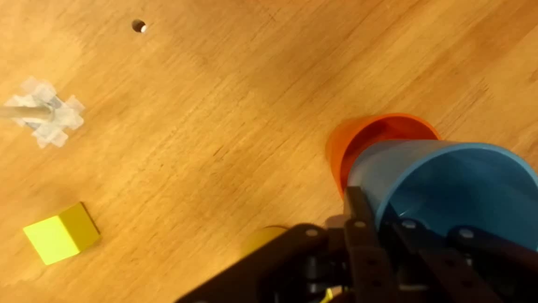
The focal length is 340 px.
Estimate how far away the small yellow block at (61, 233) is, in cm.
26.1
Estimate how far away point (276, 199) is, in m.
0.309
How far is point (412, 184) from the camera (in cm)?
22.3
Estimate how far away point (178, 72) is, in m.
0.272
